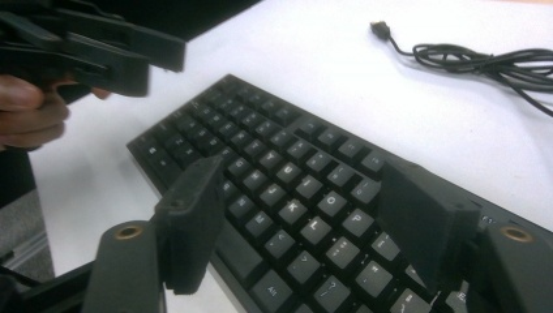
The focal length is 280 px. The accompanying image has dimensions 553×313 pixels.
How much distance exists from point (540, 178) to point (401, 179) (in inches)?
5.94

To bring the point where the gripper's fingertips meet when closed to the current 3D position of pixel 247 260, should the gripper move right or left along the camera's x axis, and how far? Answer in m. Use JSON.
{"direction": "left", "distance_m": 0.024}

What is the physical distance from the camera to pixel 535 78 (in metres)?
0.212

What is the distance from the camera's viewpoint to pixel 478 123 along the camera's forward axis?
0.681 feet

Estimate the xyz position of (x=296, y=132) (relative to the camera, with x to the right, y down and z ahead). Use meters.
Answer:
(0.016, -0.019, 0.213)

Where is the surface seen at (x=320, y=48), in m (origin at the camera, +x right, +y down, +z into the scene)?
(0.052, -0.126, 0.328)

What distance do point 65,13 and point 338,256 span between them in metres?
0.235

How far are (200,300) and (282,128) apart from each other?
131 millimetres

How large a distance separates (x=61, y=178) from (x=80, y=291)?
0.270 meters

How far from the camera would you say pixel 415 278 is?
0.425ft

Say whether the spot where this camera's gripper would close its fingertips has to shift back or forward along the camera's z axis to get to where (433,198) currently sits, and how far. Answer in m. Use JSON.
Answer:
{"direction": "back", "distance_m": 0.041}

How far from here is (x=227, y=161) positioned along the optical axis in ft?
0.682

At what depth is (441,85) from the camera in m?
0.243

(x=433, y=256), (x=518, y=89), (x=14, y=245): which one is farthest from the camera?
(x=14, y=245)

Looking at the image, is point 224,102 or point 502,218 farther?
point 224,102

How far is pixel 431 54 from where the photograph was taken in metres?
0.262

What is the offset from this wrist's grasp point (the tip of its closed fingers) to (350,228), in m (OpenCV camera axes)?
(0.031, 0.030, 0.039)

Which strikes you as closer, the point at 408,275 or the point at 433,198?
the point at 433,198

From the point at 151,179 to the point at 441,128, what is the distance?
226mm

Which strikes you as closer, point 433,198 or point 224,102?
point 433,198

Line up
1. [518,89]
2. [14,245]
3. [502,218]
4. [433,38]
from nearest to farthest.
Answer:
[502,218], [518,89], [433,38], [14,245]

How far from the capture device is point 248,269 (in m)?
0.150

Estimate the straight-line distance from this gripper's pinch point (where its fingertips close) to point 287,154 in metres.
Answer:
0.087

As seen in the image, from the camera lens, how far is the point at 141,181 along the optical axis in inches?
9.59

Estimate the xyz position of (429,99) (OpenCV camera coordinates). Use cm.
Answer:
(12.9, -4.8, 23.5)

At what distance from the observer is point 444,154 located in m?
0.196

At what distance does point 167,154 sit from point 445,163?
0.208 m
